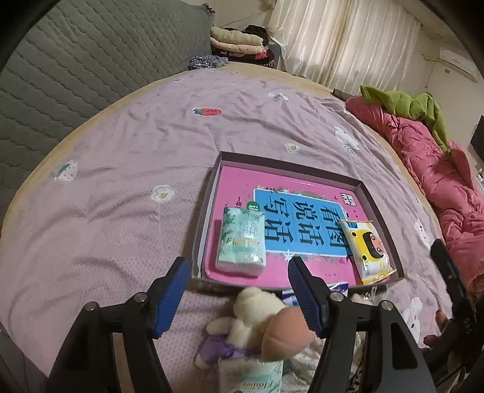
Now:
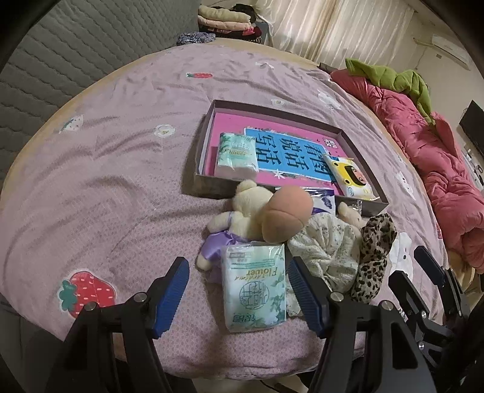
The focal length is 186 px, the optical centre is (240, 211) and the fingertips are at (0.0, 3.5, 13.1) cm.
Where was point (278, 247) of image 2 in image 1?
[276, 363]
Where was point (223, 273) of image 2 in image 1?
[219, 383]
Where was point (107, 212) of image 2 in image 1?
[102, 297]
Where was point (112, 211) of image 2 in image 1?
[107, 297]
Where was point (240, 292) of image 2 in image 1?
out of view
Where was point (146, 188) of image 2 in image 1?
[140, 280]
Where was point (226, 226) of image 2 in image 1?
[225, 333]
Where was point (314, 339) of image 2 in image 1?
out of view
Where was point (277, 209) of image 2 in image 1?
[277, 337]
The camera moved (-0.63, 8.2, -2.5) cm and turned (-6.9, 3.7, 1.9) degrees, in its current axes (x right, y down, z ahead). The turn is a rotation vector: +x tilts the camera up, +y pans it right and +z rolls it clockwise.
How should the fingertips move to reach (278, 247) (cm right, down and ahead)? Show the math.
Same point in image 1: (276, 363)
Lens distortion: too large to triangulate
Depth ≈ 15.8 cm
Right of the camera = (x − centre x) × depth ÷ focal length = (278 − 240) × 15.8 ÷ 186 = 3.2 cm
Down from the camera = (y − centre y) × depth ÷ focal length = (247 − 211) × 15.8 ÷ 186 = 3.1 cm
From the fingertips = (right, down, depth) − fingertips = (3.2, 3.1, 15.8) − (0.0, 3.5, 13.1) = (3.2, -0.4, 2.7) cm
If I closed now, would that point be between the fingertips? no
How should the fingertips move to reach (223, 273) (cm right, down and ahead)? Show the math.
Same point in image 1: (219, 383)
Lens distortion: too large to triangulate
Depth ≈ 14.6 cm
Right of the camera ≈ -1.3 cm
Down from the camera ≈ 5.1 cm
From the fingertips = (right, down, depth) − fingertips = (-1.3, 5.1, 14.6) − (0.0, 3.5, 13.1) = (-1.3, 1.6, 1.5) cm
If I closed now, would that point be between the fingertips? no
